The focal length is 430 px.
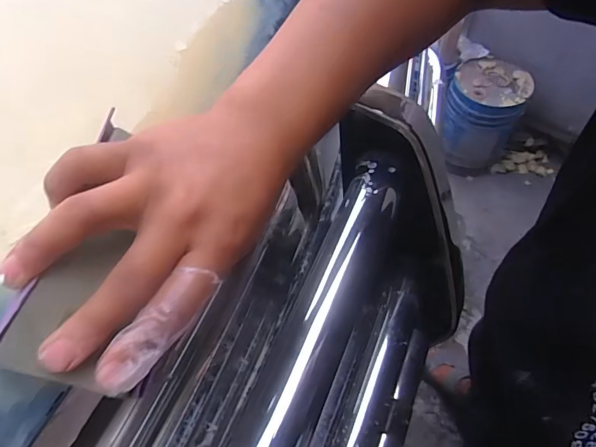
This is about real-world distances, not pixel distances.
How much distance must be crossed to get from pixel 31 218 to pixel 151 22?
0.17 metres

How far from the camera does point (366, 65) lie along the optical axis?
0.26 metres

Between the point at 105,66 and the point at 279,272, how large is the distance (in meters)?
0.28

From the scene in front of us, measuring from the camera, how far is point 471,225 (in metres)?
1.52

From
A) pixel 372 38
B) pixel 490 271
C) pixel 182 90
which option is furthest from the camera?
pixel 490 271

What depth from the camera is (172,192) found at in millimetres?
206

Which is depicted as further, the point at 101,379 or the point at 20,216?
the point at 20,216

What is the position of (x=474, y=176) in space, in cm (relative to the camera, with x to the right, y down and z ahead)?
(68.8, -18.3, 166.7)

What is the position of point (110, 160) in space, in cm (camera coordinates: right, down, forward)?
(-9.1, -3.1, 20.9)

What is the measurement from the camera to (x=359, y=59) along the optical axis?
257mm

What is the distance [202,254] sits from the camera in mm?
207

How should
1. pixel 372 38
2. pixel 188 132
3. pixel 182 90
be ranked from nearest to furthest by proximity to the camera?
1. pixel 188 132
2. pixel 372 38
3. pixel 182 90

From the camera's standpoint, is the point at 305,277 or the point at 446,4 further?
the point at 305,277

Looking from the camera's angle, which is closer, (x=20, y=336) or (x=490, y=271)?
(x=20, y=336)

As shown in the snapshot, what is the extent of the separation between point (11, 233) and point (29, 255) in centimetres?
4.5

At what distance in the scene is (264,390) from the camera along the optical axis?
494 mm

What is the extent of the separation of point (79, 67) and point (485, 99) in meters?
1.48

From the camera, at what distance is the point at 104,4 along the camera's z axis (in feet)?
0.99

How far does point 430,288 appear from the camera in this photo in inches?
26.25

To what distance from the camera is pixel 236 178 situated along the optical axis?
0.724 ft

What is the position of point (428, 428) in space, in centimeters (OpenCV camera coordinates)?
(36.2, 56.8, 119.0)

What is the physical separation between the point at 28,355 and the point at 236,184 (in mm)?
124

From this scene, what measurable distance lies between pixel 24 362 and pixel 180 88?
194 mm
